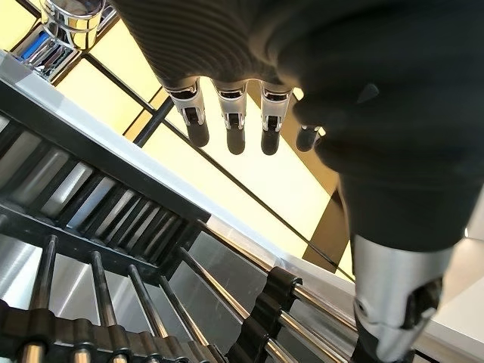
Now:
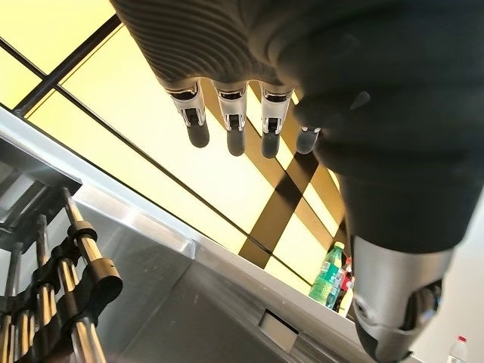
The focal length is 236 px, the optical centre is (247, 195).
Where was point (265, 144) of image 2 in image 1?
on the gripper
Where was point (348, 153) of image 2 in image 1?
on the gripper
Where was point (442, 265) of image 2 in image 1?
on the gripper
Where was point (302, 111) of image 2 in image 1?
on the gripper
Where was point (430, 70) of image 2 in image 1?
on the gripper
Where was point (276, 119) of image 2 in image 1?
on the gripper
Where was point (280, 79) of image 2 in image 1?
on the gripper
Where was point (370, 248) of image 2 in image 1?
on the gripper
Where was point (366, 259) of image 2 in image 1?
on the gripper
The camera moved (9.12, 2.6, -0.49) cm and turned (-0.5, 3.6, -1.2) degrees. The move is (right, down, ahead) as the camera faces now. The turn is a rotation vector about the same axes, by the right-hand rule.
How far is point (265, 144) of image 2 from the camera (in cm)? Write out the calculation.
Match in image 1: it moves with the camera, so can't triangulate
Depth ≈ 20.2 cm
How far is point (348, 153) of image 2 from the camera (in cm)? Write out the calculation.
Match in image 1: it moves with the camera, so can't triangulate
Depth ≈ 6.2 cm
